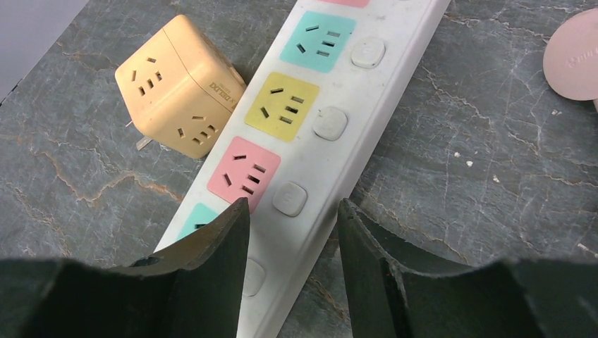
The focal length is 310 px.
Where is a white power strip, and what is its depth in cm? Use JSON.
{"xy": [287, 158], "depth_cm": 15.3}
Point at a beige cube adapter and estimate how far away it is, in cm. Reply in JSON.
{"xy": [181, 86], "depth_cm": 15.8}
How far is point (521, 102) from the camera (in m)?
0.15
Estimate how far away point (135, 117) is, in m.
0.16
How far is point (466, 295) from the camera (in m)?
0.04
